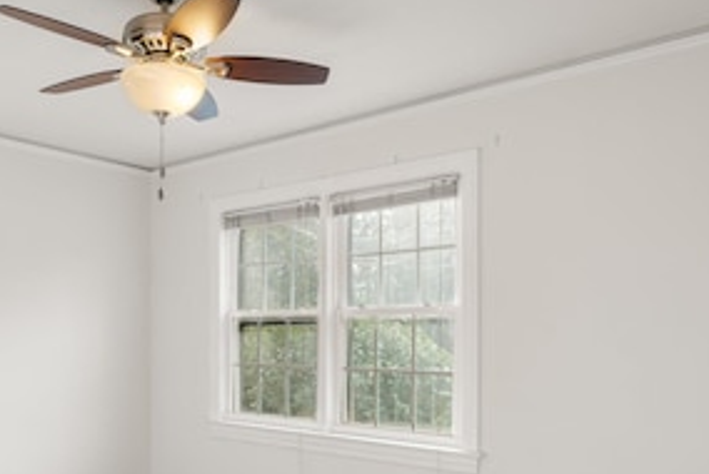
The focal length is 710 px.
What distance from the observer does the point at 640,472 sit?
3.24m

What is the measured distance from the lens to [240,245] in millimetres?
4951

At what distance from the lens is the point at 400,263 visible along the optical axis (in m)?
4.17

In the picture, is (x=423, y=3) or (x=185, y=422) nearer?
(x=423, y=3)

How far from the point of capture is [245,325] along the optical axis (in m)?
4.83

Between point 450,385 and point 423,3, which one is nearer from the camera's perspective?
point 423,3

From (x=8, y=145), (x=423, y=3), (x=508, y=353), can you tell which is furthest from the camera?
(x=8, y=145)

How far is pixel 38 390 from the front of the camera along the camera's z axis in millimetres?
4397

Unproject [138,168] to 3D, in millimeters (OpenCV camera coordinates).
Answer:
(-1633, -493, 5272)

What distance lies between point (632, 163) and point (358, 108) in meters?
1.46

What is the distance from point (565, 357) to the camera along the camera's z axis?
11.5 feet

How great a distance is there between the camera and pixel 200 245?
5004mm

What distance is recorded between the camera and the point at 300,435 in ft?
14.1

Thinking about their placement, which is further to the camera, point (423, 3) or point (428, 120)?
point (428, 120)

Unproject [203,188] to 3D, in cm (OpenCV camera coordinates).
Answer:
(-110, -32, 507)

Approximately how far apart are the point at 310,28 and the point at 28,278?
2.61 m

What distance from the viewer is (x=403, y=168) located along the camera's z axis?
411 cm

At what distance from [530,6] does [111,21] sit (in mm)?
1648

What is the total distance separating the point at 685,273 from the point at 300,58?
1915mm

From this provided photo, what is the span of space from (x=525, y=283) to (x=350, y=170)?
1257 mm

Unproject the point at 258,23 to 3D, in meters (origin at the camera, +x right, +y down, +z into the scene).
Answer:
(-0.41, -0.84, 2.99)

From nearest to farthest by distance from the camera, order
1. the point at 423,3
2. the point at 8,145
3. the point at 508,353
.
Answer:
the point at 423,3
the point at 508,353
the point at 8,145

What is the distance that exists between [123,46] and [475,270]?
2.10 metres
